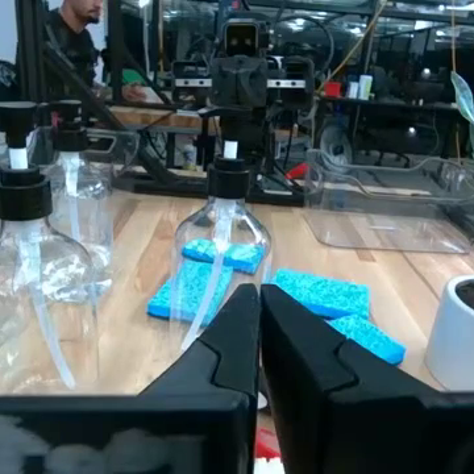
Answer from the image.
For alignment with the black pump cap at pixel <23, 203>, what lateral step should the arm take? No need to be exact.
Left by 117 millimeters.
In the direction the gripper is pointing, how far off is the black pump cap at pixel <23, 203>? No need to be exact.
117 millimeters.
